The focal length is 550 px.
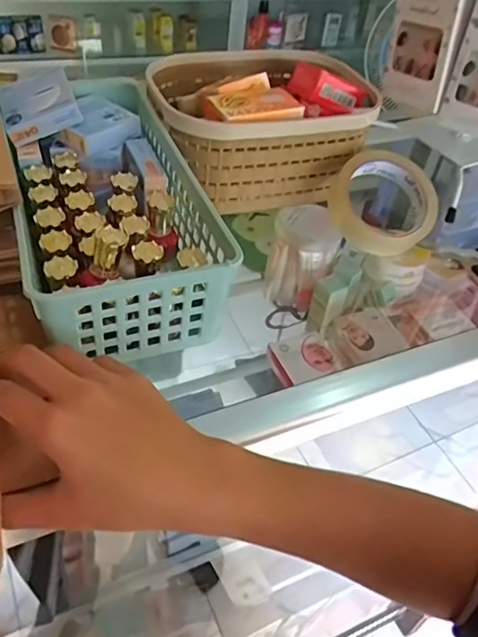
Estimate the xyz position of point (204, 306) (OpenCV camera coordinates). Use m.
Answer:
(-0.024, -0.008, 0.376)

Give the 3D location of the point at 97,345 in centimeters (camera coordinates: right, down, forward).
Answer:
(-9.4, 1.8, 36.3)

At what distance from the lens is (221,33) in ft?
5.887

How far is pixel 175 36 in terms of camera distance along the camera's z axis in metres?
1.771

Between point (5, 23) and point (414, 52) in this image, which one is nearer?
point (414, 52)

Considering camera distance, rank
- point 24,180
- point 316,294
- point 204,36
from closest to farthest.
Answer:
point 24,180 < point 316,294 < point 204,36

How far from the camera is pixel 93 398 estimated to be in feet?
0.945

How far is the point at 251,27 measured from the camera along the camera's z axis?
6.141 ft

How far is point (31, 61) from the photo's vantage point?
1.632 meters

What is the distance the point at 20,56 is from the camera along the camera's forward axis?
161.4 cm

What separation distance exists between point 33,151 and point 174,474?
317 millimetres

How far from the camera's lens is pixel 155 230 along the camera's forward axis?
1.478ft

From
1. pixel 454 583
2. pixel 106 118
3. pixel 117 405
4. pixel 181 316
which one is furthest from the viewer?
pixel 106 118

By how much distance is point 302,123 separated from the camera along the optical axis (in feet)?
1.560

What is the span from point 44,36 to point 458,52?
1505 mm

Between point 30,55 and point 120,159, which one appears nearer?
point 120,159

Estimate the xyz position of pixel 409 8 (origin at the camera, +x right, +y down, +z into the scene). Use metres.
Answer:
(0.159, -0.288, 0.499)

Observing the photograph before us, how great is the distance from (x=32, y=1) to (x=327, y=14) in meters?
1.010

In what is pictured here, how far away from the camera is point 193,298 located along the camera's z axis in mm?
364

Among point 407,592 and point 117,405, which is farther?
point 407,592

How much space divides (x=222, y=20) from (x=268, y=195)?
5.001 ft

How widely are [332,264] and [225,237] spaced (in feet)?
1.198

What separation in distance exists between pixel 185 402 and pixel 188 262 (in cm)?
18.9
